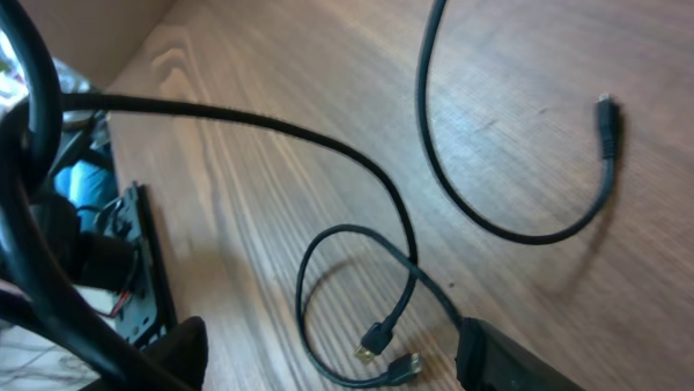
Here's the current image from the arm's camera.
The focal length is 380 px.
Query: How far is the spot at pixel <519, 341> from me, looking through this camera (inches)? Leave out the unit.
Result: 9.0
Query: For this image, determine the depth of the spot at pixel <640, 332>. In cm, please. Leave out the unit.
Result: 20.1
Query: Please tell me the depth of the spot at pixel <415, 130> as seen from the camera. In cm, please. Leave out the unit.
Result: 32.6
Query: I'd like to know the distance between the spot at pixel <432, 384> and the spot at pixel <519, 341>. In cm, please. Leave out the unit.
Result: 6.3
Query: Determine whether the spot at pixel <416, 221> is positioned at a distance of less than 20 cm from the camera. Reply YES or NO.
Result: NO
